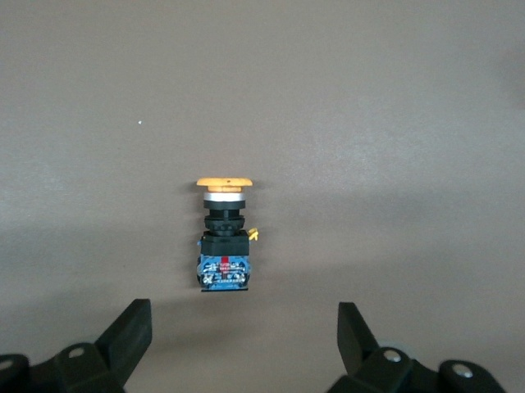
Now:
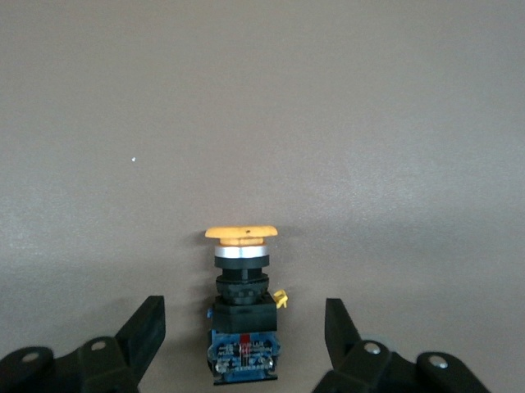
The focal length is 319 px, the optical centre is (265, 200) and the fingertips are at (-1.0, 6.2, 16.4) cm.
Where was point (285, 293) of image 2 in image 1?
[257, 230]
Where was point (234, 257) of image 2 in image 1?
[218, 200]
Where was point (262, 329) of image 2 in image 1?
[238, 254]
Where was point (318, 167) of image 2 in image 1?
[289, 133]
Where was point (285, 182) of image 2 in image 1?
[262, 144]
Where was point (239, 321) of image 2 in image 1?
[220, 247]
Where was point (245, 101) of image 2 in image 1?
[232, 78]
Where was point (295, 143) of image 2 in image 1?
[271, 113]
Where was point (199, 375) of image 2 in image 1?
[190, 285]
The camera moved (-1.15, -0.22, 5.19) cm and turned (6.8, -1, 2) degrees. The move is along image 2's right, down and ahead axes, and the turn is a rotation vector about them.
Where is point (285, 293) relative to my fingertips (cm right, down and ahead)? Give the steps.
Same point in image 1: (257, 230)
Lens distortion: small
With the camera's turn undone = (257, 230) rotated by (-6.8, 1, -2) degrees = (264, 269)
Disparity in y = 269 - 293 = -24 px
Pixels from centre = 269 - 200 = 69 px
Depth = (focal length × move down - pixels from centre × move ahead) / disparity = (319 × (-0.22) - 69 × 5.19) / (-24) = (-70.18 - 358.11) / (-24) = -428.29 / (-24) = 17.8 cm
Right of the camera = (x - centre x) × depth / focal length = (285 - 265) × 17.8 / 319 = 1.1 cm
Down from the camera = (y - centre y) × depth / focal length = (293 - 200) × 17.8 / 319 = 5.2 cm
Offset = (right, down, depth) - fingertips = (1.1, 5.2, 17.8) - (-1.0, 6.2, 16.4) = (2.1, -1.0, 1.4) cm
Would closing now pinch that exact spot? maybe
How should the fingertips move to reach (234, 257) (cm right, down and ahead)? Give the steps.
Same point in image 1: (218, 200)
Lens distortion: small, but the point shifts too little to triangulate reliably
Depth by eye ≈ 16.2 cm
Right of the camera = (x - centre x) × depth / focal length = (234 - 265) × 16.2 / 319 = -1.6 cm
Down from the camera = (y - centre y) × depth / focal length = (257 - 200) × 16.2 / 319 = 2.9 cm
Offset = (right, down, depth) - fingertips = (-1.6, 2.9, 16.2) - (-1.0, 6.2, 16.4) = (-0.6, -3.3, -0.2) cm
Would closing now pinch that exact spot? no
